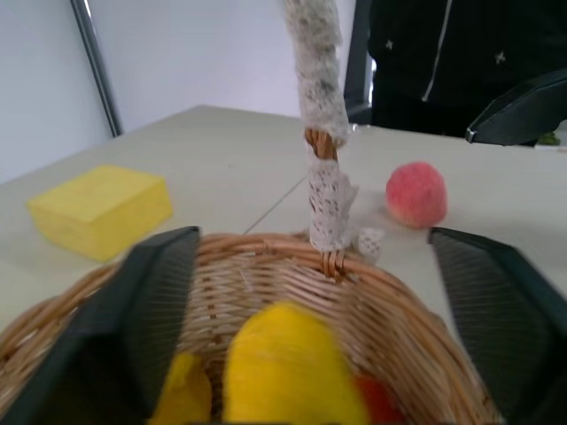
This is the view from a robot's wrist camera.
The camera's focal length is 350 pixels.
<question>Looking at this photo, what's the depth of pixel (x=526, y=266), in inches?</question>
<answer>2.7 in</answer>
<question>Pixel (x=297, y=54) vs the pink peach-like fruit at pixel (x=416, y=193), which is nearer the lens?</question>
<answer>Pixel (x=297, y=54)</answer>
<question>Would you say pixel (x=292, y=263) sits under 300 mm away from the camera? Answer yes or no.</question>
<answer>Yes</answer>
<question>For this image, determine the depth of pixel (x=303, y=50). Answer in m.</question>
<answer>0.122 m</answer>
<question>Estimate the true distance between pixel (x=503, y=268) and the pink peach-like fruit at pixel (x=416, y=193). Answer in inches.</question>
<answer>11.5 in</answer>
